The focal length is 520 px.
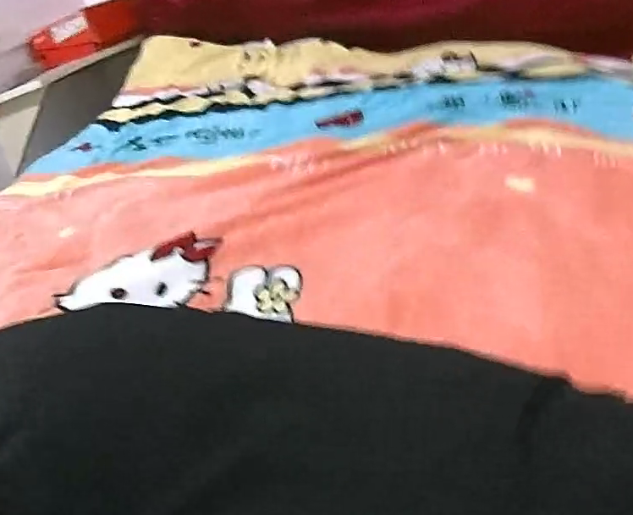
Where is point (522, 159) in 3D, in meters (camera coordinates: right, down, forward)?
(0.242, -0.128, 0.585)

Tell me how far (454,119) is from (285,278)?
17.03 inches

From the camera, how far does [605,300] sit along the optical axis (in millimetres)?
355

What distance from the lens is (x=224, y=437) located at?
0.123 meters

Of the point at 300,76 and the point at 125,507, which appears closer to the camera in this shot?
the point at 125,507

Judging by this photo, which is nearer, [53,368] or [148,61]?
[53,368]

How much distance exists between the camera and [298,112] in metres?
0.877

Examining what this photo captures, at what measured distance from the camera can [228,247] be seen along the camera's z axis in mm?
476

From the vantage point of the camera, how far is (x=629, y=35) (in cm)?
104.2

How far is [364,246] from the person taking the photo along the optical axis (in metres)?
0.454

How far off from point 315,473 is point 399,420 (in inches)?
1.01

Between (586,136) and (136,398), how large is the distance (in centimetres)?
70.9

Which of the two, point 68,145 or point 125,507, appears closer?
point 125,507

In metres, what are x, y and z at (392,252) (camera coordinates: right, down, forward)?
(0.064, -0.005, 0.440)

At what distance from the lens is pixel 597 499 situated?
0.350ft

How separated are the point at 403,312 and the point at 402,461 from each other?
0.254 meters

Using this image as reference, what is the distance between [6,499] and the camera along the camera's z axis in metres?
0.114

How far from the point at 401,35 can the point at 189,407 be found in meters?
1.236

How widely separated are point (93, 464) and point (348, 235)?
1.231 ft

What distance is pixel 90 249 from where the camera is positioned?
0.544m

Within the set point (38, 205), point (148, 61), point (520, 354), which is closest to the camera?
point (520, 354)

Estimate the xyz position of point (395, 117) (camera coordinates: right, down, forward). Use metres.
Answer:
(0.118, -0.219, 0.774)

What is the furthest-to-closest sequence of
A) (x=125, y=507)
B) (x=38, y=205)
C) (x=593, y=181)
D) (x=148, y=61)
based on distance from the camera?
1. (x=148, y=61)
2. (x=38, y=205)
3. (x=593, y=181)
4. (x=125, y=507)
